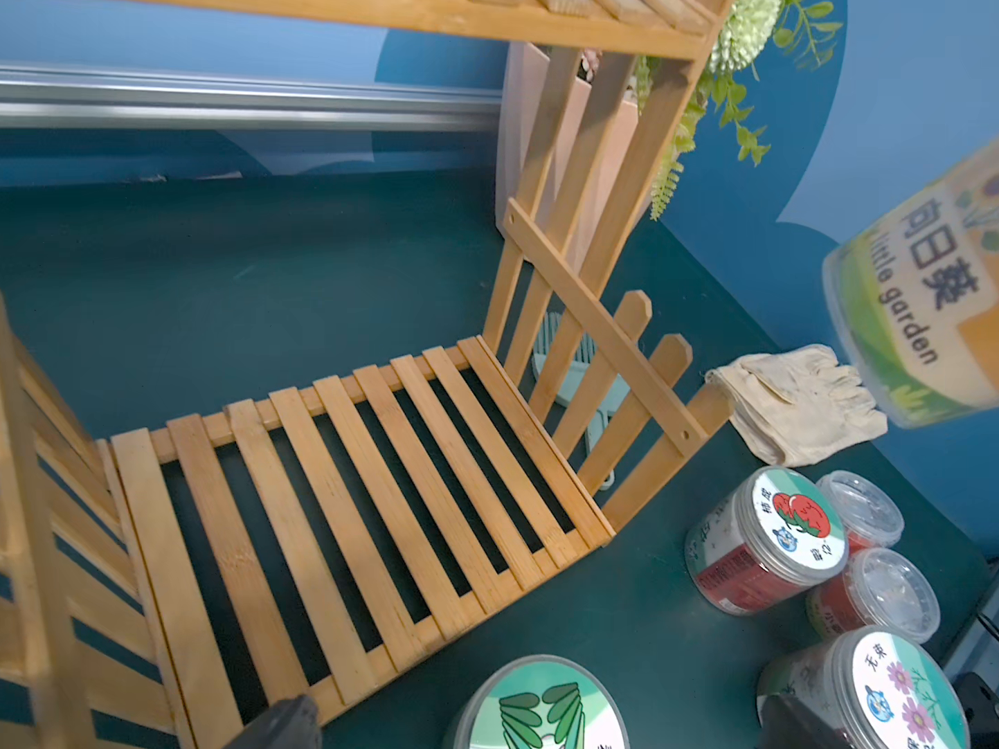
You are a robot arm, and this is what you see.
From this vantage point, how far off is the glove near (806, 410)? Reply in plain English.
The camera sees the glove near (806, 410) at a depth of 52.3 centimeters.
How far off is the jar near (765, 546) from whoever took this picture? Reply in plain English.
The jar near (765, 546) sits 31.4 centimeters from the camera.
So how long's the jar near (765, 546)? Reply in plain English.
The longest visible dimension of the jar near (765, 546) is 11.2 centimeters.
